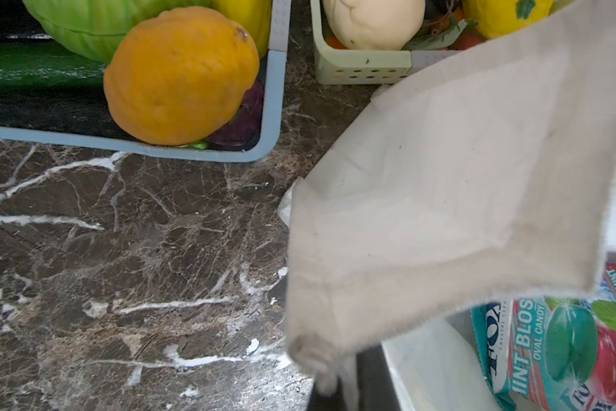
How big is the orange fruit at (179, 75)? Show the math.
Physical size ≈ 7.7 cm
Edges: (139, 139), (219, 12)
Size in pixels = √((219 - 139)² + (139 - 12)²) = 150 px
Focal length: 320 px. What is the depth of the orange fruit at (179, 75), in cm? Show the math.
Depth = focal length × physical size / size in pixels = 320 × 7.7 / 150 = 16.4 cm
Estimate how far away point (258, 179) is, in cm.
27.5
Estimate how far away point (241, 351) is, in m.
0.261
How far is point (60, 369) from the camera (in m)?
0.237
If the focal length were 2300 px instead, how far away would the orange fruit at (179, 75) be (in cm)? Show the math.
Depth = focal length × physical size / size in pixels = 2300 × 7.7 / 150 = 118.1 cm
